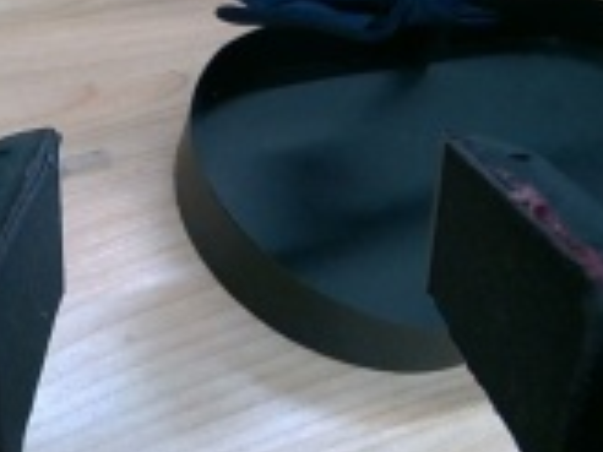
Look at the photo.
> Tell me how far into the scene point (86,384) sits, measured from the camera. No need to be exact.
I'd estimate 24 cm.
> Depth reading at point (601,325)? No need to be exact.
Around 8 cm.
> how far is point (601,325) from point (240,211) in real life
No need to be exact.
That's roughly 23 cm.
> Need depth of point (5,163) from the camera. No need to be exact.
Its depth is about 9 cm.
